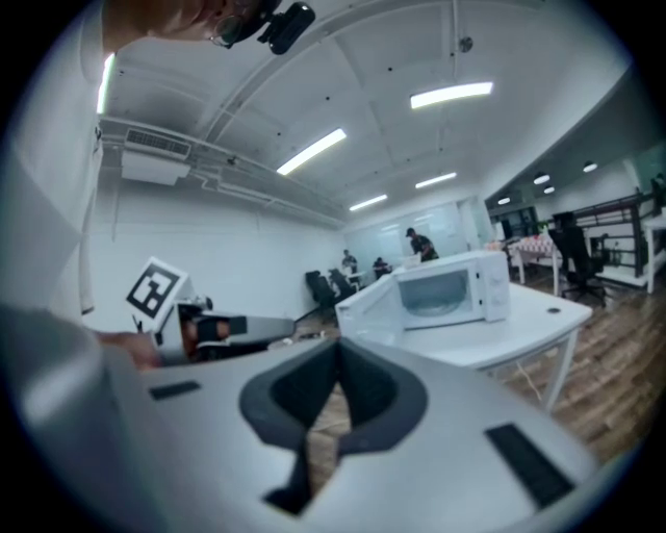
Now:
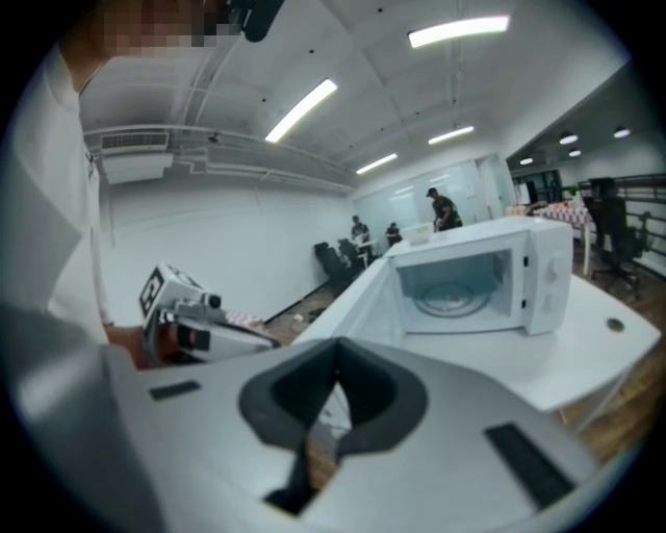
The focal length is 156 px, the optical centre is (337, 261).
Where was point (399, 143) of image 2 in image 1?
[389, 185]
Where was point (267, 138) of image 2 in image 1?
[278, 170]
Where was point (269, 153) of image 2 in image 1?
[274, 182]
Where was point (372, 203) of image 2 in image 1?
[361, 238]
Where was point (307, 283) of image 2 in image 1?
[296, 309]
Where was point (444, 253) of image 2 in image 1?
[427, 272]
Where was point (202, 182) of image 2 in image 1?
[209, 199]
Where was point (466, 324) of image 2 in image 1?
[444, 319]
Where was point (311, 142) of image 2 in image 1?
[312, 177]
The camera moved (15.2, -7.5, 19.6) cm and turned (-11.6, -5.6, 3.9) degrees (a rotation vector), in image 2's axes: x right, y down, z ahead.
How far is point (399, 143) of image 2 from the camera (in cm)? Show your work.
In image 1: (389, 185)
Lens distortion: too large to triangulate
Depth by eye ≈ 417.8 cm
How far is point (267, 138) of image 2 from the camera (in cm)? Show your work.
In image 1: (278, 170)
Lens distortion: too large to triangulate
Depth by eye ≈ 182.7 cm
